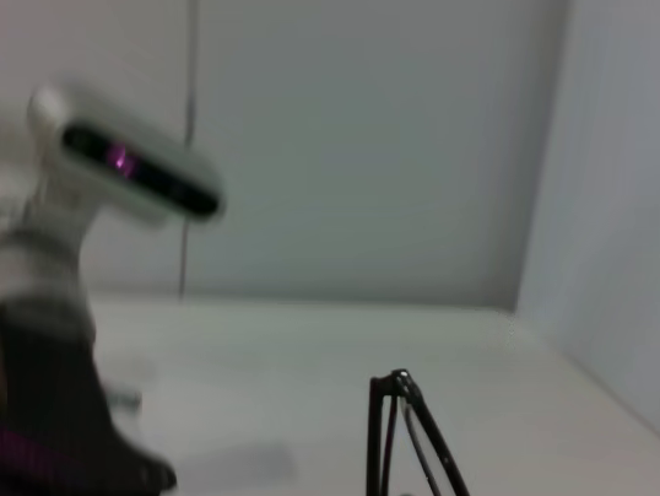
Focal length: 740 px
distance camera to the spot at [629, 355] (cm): 64.9
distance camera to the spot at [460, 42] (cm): 74.2
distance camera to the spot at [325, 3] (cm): 69.7
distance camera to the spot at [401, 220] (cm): 79.7
